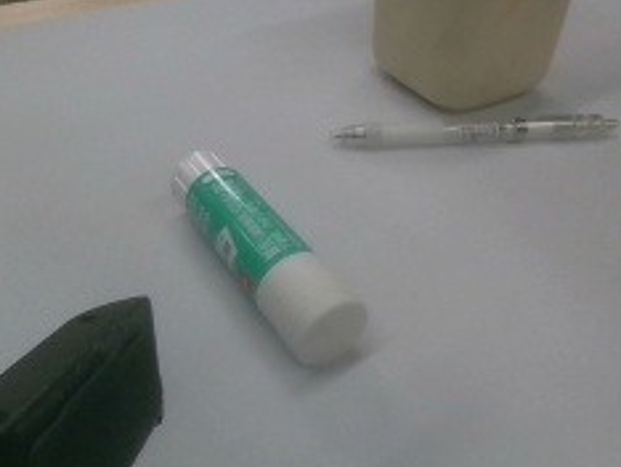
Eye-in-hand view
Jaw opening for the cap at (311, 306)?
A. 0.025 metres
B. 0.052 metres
A.
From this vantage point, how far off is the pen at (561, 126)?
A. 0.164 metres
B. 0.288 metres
B.
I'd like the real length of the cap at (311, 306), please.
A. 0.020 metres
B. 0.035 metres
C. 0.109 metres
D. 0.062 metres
B.
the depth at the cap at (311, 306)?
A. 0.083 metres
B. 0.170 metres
B.
